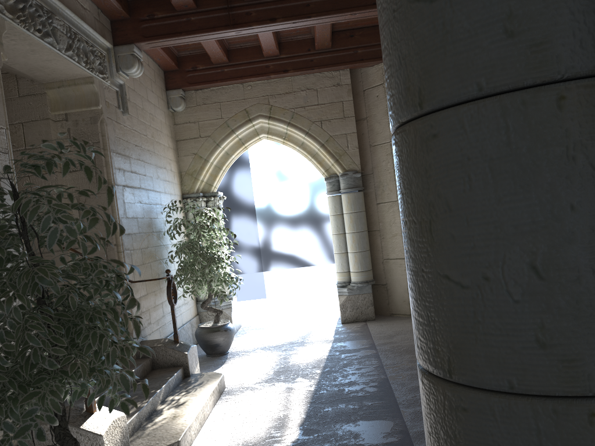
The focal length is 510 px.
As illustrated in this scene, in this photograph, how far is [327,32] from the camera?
17.5 ft

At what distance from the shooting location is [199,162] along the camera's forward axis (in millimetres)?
6084

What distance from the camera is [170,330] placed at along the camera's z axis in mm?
5068

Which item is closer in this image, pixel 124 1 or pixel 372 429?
pixel 372 429

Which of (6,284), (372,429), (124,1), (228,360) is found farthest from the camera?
(228,360)

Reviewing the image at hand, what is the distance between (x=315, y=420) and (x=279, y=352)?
6.15ft

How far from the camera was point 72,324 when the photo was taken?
6.00 feet

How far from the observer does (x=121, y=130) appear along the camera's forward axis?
4.41 m

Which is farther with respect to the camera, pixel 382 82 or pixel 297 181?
pixel 297 181

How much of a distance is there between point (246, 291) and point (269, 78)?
712 cm

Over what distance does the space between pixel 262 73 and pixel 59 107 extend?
2512 mm

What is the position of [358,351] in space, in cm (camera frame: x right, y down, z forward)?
(56, 96, 471)

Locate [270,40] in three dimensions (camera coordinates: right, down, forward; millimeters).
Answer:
(-281, -2145, 5357)

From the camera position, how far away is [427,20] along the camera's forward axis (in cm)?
42

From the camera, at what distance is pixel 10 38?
122 inches

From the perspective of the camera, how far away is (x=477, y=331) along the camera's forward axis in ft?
1.36

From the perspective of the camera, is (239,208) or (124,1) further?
(239,208)

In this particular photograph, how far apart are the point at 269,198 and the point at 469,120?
24.9 ft

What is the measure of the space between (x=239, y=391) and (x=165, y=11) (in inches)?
127

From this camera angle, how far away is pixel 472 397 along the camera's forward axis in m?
0.43

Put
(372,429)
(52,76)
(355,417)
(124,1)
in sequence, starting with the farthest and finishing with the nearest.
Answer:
(124,1) → (52,76) → (355,417) → (372,429)

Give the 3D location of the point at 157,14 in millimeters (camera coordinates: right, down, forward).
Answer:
(-1197, -1990, 4410)

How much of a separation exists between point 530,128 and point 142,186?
15.4ft
